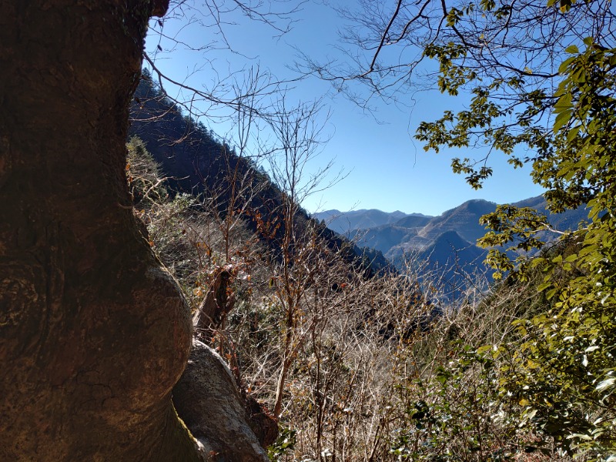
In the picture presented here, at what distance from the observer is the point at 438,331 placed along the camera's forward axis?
194 inches

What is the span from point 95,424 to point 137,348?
32cm

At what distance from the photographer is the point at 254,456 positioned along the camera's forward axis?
2074 mm

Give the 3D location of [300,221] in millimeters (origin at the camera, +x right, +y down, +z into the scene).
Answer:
(-120, -158, 5684)

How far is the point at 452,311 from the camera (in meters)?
4.75

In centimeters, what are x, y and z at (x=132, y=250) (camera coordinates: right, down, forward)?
(-71, 8, 140)

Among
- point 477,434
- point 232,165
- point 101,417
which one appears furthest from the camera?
point 232,165

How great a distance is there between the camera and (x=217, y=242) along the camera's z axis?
22.6ft

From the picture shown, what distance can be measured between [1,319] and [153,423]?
0.73 metres

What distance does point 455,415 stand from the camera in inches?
119

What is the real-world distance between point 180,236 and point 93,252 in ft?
36.0

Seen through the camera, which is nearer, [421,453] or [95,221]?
[95,221]

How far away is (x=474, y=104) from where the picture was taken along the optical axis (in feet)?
13.0

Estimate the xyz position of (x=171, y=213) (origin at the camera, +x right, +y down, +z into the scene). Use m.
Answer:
(-2.07, -0.26, 5.26)

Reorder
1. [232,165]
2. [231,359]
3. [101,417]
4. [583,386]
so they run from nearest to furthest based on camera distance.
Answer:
[101,417] < [583,386] < [231,359] < [232,165]

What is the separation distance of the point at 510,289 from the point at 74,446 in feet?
21.6

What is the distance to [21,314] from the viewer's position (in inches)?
42.6

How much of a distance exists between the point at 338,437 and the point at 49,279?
11.6 feet

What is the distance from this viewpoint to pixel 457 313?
523 cm

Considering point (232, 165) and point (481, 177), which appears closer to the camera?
point (481, 177)

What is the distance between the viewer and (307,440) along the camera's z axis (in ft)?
12.2

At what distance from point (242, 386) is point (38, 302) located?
2804 millimetres

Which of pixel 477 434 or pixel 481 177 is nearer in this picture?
pixel 477 434
